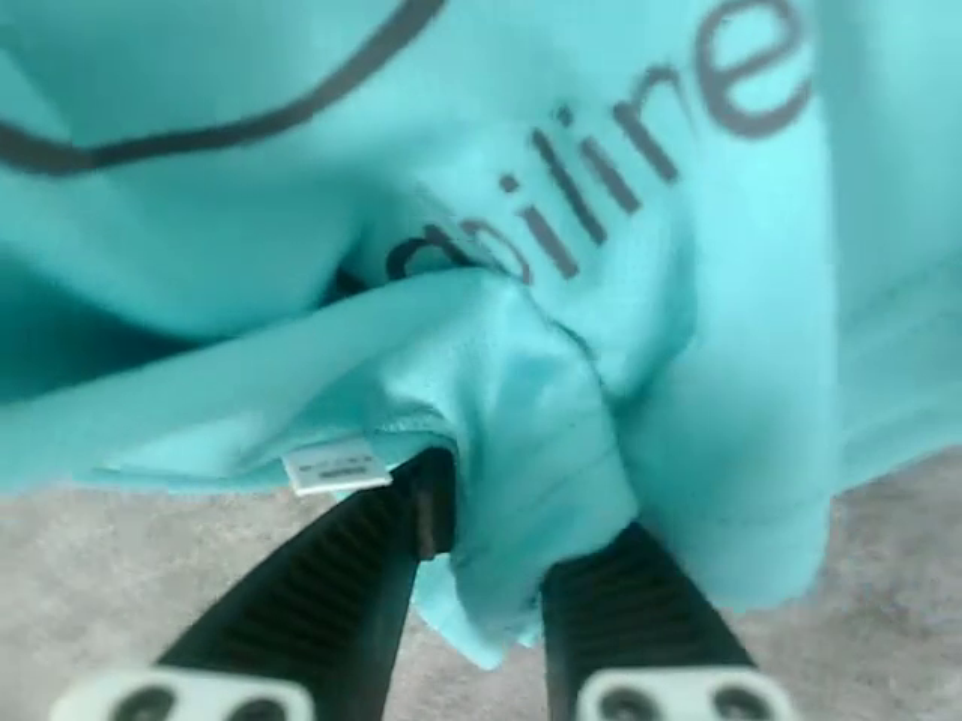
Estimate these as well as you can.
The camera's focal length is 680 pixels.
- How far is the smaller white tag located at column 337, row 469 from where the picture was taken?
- Around 0.108 m.
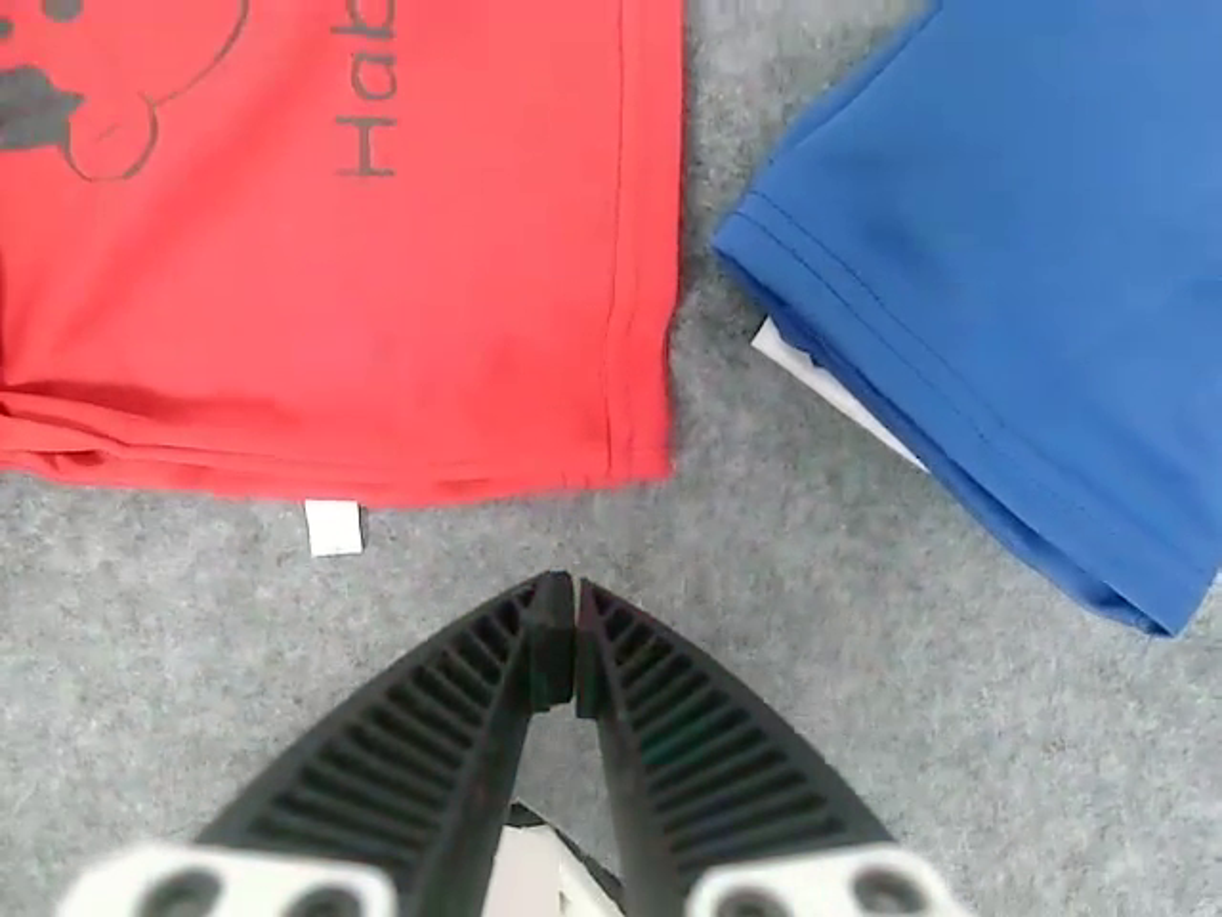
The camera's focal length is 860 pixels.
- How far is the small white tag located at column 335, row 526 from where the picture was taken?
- Around 0.244 m.
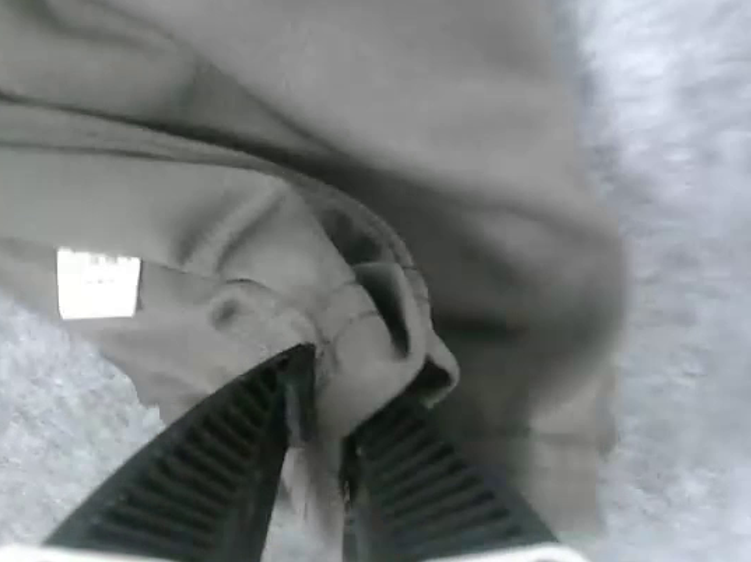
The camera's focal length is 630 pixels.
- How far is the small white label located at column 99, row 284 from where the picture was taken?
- Around 0.154 m.
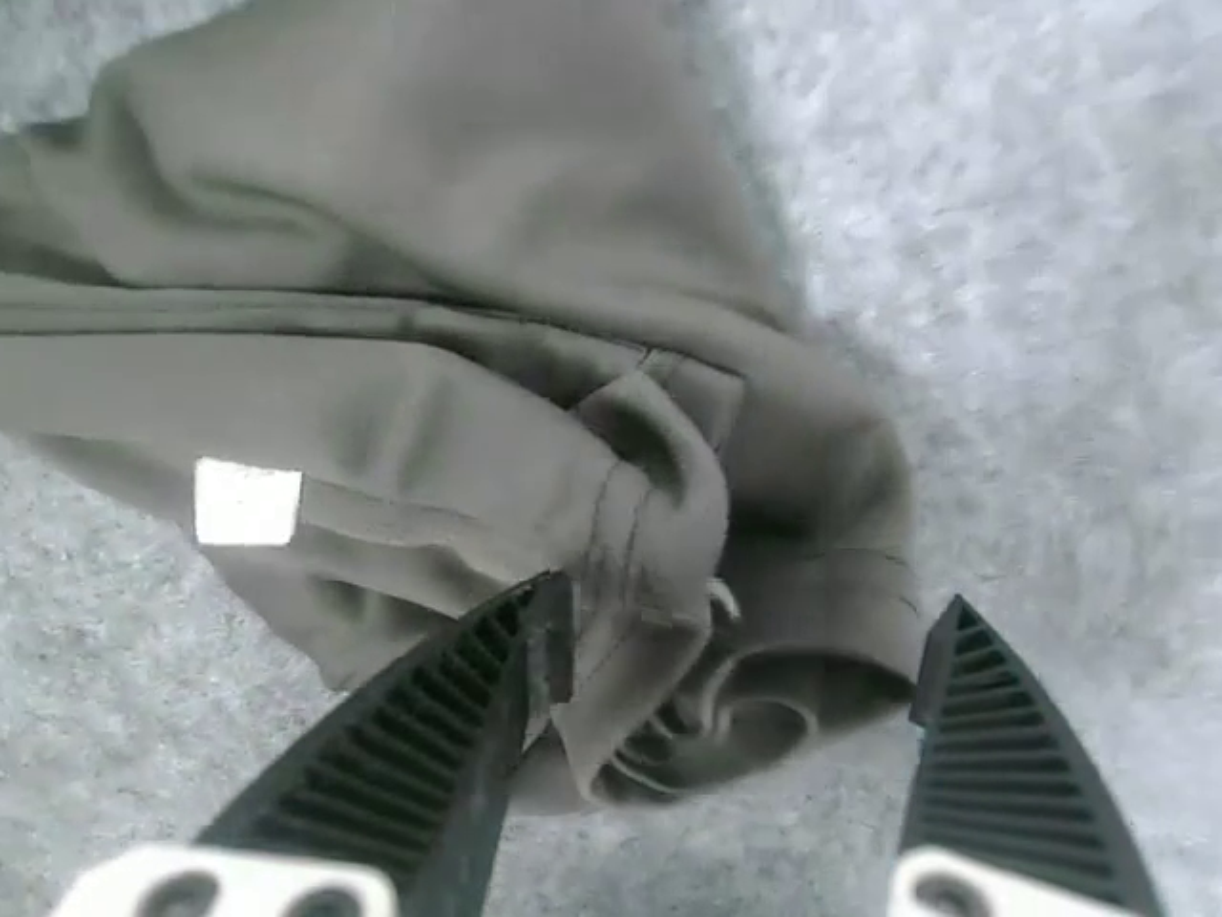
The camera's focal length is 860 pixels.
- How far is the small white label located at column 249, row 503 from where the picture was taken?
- Around 0.156 m.
